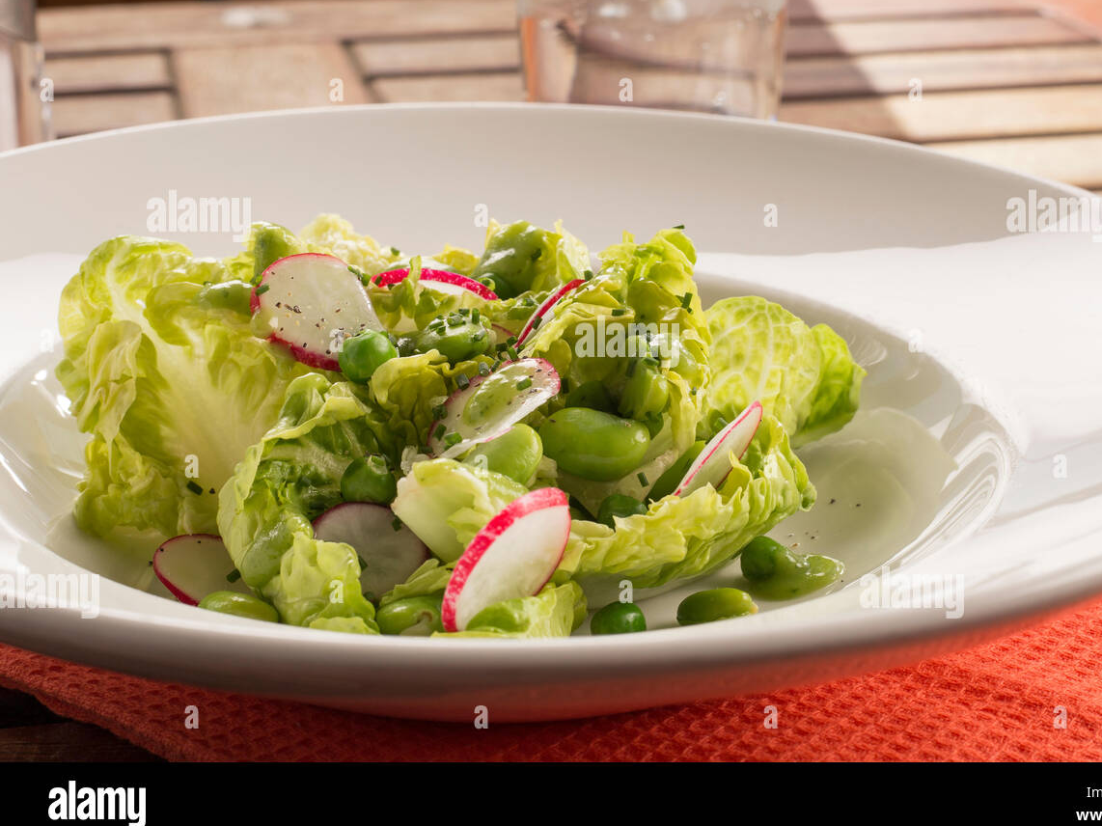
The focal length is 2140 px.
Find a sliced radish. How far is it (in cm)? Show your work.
Location: (509, 556)
Edges: (444, 629), (565, 498)
Span in pixels = sqrt((565 - 444)^2 + (629 - 498)^2) = 178 px
True span ≈ 3.6 cm
Distance from the camera = focal length * true span / span in pixels = 2140 * 3.6 / 178 = 43.3 cm
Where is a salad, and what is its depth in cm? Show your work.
Location: (446, 427)
Edges: (75, 409), (847, 422)
Span in pixels = sqrt((847 - 75)^2 + (422 - 409)^2) = 772 px
True span ≈ 17.3 cm
Distance from the camera = focal length * true span / span in pixels = 2140 * 17.3 / 772 = 48.0 cm
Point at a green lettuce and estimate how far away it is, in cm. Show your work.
Location: (162, 385)
Edges: (150, 553), (167, 242)
Span in pixels = sqrt((167 - 150)^2 + (553 - 242)^2) = 311 px
True span ≈ 7.1 cm
Distance from the camera = focal length * true span / span in pixels = 2140 * 7.1 / 311 = 48.9 cm
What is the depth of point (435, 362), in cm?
47.6
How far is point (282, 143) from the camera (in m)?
0.624
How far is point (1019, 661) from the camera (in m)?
0.457
